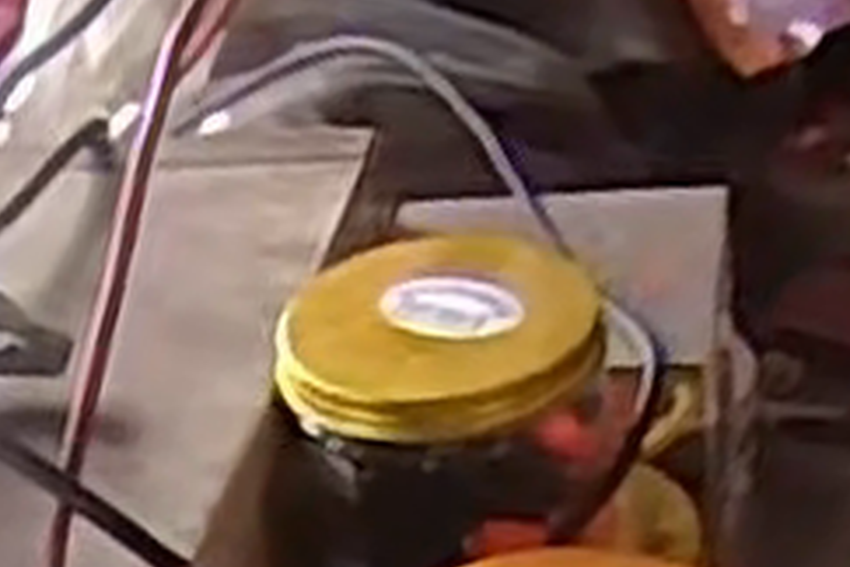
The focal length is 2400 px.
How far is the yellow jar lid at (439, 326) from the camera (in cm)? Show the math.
Endpoints: (274, 354), (606, 324)
True size ≈ 8.5 cm
Size in pixels = √((606 − 274)² + (354 − 324)²) = 333 px
Distance = focal length × true size / size in pixels = 2400 × 8.5 / 333 = 61.3 cm
